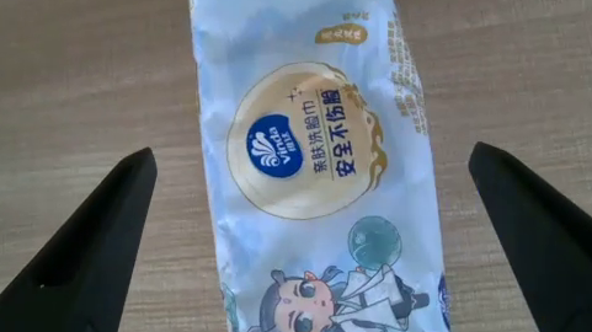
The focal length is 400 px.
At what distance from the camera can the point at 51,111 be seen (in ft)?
0.940

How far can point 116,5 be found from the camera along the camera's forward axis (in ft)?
0.985

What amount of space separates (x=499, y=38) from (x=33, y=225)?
13.26 inches

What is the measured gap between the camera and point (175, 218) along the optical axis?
10.27 inches

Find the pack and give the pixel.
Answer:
(310, 181)

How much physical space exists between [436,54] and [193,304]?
0.225 m

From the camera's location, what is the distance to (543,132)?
0.833 ft

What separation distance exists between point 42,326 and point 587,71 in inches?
12.17

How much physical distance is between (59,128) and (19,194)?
0.180 feet

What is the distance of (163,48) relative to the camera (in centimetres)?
28.9

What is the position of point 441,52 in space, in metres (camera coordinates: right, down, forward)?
(0.095, -0.074, 0.270)

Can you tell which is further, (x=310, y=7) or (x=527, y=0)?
(x=527, y=0)

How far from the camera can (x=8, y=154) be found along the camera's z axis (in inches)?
11.14

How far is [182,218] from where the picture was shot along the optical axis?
0.855 feet

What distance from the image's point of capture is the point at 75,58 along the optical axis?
29.4cm

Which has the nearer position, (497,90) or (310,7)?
(310,7)

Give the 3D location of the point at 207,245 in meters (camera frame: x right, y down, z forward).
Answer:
(-0.057, 0.051, 0.255)

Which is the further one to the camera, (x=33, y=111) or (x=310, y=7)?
(x=33, y=111)
